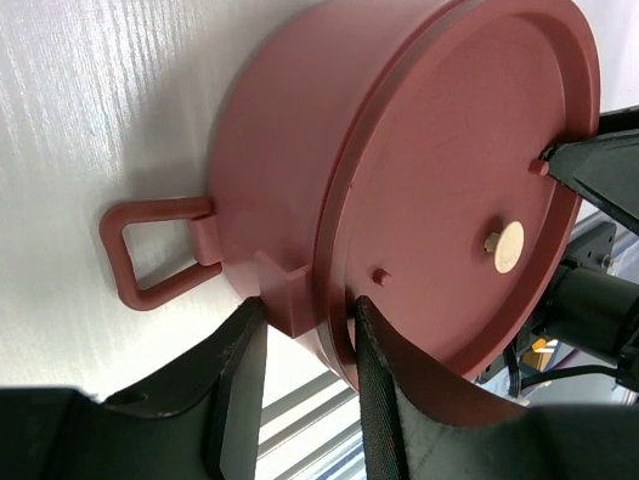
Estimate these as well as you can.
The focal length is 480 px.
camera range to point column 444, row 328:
19.0 cm
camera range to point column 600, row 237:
42.1 cm
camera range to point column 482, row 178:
17.0 cm
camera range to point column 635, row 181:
19.3 cm
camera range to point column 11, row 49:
12.1 cm
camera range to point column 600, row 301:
34.3 cm
